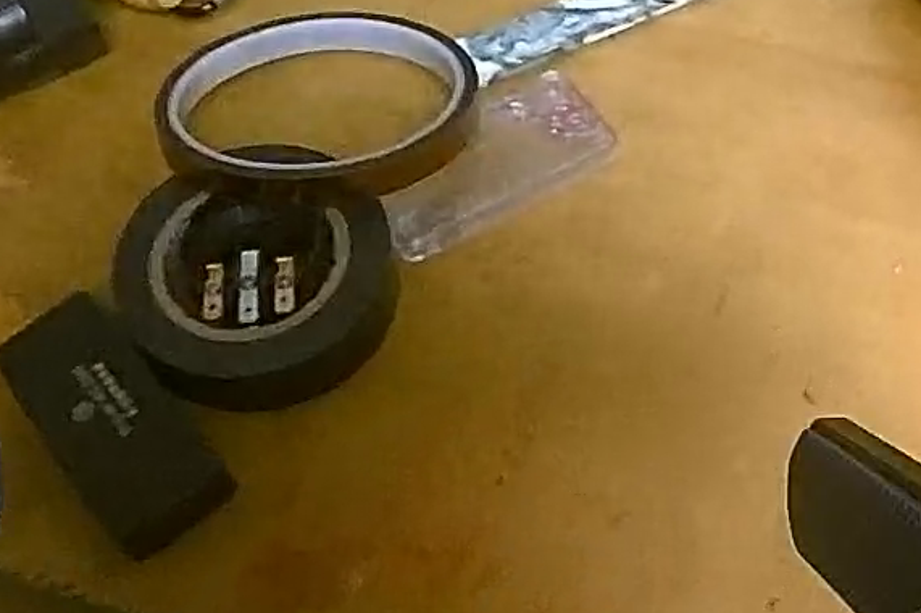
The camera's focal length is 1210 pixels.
Prompt: If you stood where the camera is, facing the same way, which way, right or left, would you turn your head to look straight at the black tape roll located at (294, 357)?
Response: Left

Prompt: If this image were displayed normally, would the black tape roll show up on the right or left half?
Response: Left

